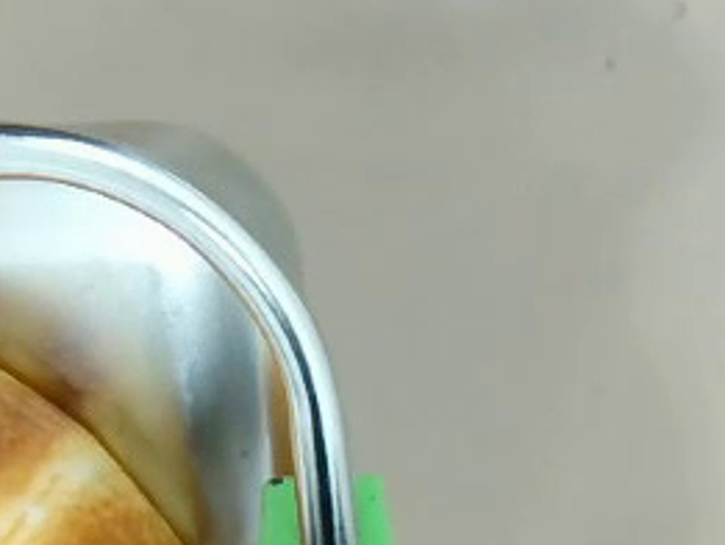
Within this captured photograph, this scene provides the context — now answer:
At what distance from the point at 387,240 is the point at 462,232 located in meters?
0.023

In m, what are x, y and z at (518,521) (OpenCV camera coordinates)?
(0.054, 0.085, 0.335)

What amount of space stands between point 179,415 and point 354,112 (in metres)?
0.157

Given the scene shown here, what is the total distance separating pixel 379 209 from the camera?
0.993 ft

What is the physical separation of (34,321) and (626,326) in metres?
0.210

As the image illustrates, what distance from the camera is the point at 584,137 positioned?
0.295 meters

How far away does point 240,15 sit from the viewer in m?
0.285

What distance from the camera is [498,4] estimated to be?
28.3 centimetres

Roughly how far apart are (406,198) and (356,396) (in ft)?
0.217

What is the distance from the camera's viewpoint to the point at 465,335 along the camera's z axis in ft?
1.031

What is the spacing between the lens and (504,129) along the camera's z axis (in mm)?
294

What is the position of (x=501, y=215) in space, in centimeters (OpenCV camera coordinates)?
(4.2, -1.7, 30.2)

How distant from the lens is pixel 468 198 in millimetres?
301

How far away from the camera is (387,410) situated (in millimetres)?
322

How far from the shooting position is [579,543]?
33.7cm

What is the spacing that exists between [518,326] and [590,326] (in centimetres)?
2.3

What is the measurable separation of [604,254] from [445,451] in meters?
0.083

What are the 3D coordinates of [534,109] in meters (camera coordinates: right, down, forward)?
(0.051, -0.048, 0.292)
